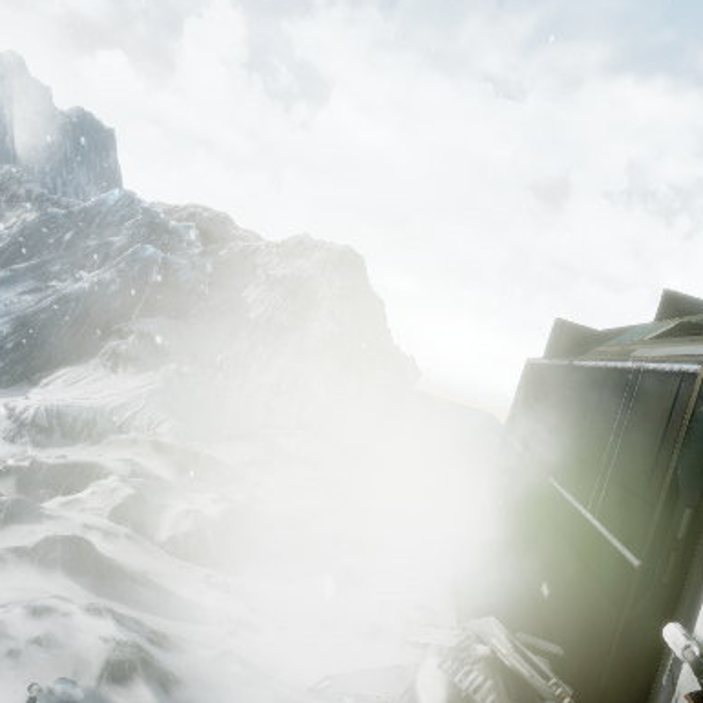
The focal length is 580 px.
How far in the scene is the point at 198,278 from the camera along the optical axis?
16446 mm

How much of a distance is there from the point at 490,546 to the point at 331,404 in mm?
6652

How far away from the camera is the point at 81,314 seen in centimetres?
1391

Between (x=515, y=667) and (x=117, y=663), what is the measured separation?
107 inches

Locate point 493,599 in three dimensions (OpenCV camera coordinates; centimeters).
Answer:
(146, 253, 581)

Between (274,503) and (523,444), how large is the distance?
382cm

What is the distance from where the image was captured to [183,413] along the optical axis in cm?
1210

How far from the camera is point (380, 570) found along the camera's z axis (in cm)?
638

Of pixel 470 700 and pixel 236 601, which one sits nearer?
pixel 470 700

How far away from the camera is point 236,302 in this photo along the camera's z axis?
1633 cm

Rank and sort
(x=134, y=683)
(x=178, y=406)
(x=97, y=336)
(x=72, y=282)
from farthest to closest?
(x=72, y=282) > (x=97, y=336) > (x=178, y=406) > (x=134, y=683)

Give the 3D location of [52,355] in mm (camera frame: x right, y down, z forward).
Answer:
(-6373, 93, 13235)

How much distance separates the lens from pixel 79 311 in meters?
13.9

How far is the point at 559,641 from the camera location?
4864 mm

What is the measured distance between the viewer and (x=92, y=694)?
311cm

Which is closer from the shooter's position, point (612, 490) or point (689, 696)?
point (689, 696)

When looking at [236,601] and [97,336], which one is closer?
[236,601]

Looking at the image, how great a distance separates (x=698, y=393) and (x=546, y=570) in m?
2.81

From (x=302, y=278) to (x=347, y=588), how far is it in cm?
1111

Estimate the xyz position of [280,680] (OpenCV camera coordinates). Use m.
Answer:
(-0.48, 2.28, 4.09)

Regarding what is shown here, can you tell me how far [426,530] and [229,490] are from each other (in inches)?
111

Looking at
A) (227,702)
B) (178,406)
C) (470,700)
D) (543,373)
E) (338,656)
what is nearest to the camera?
(227,702)

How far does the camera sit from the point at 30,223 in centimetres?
1646
